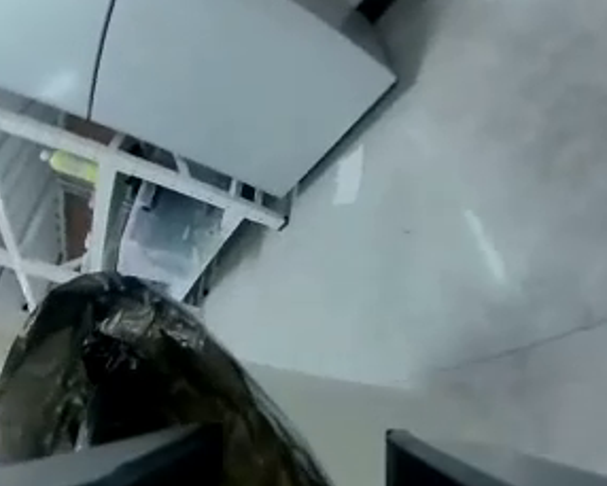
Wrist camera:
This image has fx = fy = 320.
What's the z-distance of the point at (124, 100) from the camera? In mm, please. approximately 752mm
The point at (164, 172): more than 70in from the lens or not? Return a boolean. false
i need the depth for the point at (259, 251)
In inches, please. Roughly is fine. approximately 49in
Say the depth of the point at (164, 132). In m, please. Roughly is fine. approximately 0.85m
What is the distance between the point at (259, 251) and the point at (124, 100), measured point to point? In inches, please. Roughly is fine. approximately 28in
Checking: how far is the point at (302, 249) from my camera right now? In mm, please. approximately 961mm
